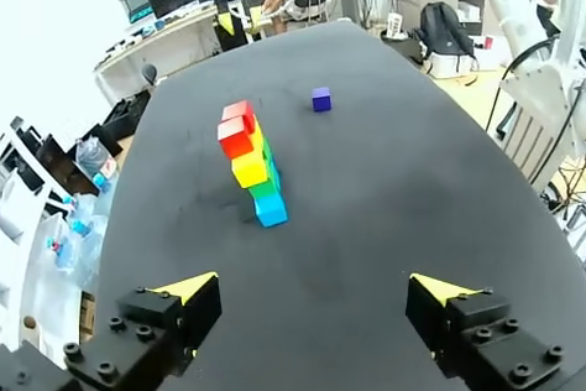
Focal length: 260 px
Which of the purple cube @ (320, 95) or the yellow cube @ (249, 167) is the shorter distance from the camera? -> the yellow cube
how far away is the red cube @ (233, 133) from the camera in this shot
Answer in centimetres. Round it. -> 25 centimetres
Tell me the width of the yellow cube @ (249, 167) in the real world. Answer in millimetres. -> 34 millimetres
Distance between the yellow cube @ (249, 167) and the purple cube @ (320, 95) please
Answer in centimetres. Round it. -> 22 centimetres
